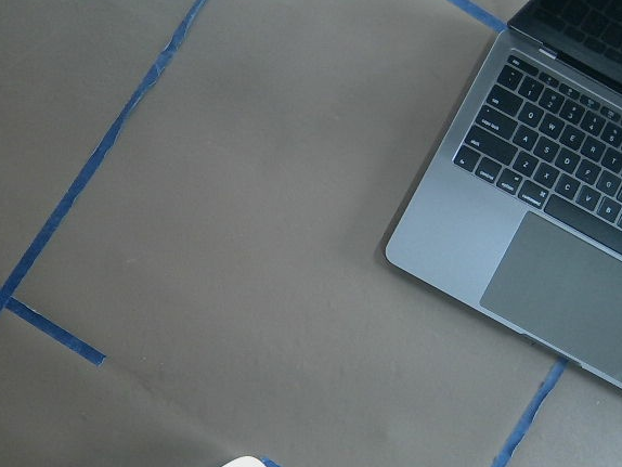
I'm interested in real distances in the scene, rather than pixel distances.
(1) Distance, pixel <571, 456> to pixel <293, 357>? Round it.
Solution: 24cm
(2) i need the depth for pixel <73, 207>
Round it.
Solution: 39cm
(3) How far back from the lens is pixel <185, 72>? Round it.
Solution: 40cm
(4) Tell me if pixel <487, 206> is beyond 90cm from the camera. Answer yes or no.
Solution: no
